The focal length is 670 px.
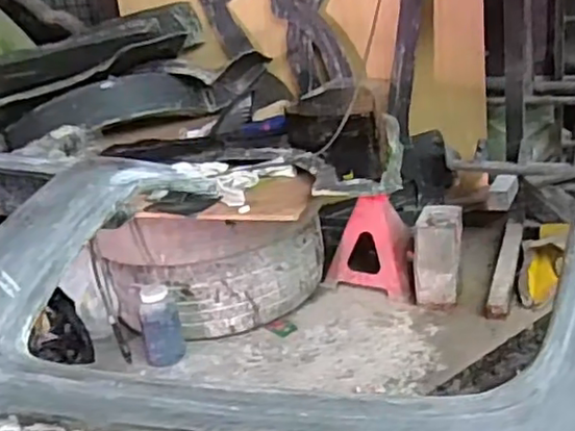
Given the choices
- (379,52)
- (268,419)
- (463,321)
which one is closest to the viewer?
(268,419)

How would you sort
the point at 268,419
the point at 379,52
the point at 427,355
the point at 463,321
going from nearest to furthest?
the point at 268,419 → the point at 427,355 → the point at 463,321 → the point at 379,52

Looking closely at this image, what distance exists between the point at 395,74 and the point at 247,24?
0.52 meters

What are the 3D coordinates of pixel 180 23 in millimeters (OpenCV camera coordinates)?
(-343, -633, 2240)

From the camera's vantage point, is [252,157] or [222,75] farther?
[222,75]

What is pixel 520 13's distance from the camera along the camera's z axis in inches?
74.98

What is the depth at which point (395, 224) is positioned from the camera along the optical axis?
1892 millimetres

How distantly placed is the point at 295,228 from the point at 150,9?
0.98 m

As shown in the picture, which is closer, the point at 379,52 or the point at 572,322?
the point at 572,322

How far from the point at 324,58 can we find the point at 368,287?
77.5 cm

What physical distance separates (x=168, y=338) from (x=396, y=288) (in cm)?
63.3

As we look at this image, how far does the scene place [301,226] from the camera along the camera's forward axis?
1.81 meters

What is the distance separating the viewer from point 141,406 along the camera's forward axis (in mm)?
337

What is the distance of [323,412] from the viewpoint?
1.090 feet

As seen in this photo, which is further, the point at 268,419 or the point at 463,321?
the point at 463,321

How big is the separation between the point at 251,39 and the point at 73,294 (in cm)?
98.0

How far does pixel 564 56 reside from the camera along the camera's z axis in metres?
2.27

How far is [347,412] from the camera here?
33.2 cm

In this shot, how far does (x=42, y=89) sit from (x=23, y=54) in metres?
0.13

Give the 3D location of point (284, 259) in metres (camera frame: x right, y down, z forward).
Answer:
(-0.001, 0.115, 1.783)

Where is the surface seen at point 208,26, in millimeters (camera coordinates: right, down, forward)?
(-259, -643, 2304)

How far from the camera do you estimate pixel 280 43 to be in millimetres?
2206

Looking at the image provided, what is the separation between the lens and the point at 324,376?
62.28 inches
